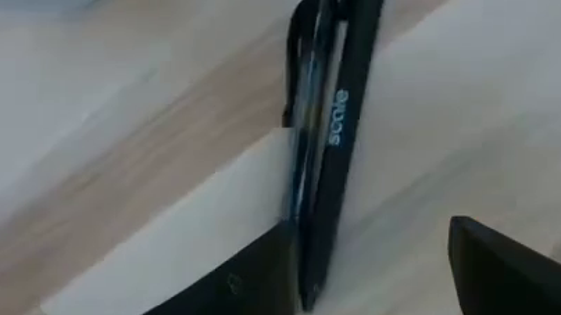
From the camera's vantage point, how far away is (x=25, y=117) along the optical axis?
0.180 meters

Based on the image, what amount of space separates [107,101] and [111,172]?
0.027 metres

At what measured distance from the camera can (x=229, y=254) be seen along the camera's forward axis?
0.573 feet

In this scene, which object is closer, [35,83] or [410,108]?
[410,108]

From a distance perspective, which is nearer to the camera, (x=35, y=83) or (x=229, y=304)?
(x=229, y=304)

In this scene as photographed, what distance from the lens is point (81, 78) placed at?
6.83 inches

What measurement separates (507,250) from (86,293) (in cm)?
16.6

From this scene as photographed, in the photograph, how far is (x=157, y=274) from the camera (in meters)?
0.182

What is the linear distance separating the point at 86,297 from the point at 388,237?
0.123 m

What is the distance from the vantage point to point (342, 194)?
0.158m

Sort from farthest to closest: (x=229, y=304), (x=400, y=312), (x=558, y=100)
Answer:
(x=400, y=312) → (x=558, y=100) → (x=229, y=304)

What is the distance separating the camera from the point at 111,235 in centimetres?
18.2

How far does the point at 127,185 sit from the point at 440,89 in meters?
0.121

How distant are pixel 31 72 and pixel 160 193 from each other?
0.065 m

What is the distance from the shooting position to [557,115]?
5.65 inches

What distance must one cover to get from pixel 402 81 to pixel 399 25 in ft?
0.061

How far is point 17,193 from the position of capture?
0.613ft

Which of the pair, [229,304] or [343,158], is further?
[343,158]

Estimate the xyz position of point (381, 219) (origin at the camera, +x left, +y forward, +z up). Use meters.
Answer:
(-0.037, 0.161, -0.023)

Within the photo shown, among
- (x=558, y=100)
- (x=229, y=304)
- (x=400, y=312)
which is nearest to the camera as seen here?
(x=229, y=304)

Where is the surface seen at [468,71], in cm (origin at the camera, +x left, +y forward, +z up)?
(-6.4, 14.7, 2.9)

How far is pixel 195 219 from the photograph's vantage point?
0.573ft

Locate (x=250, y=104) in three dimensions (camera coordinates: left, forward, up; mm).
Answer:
(10, 163, 19)
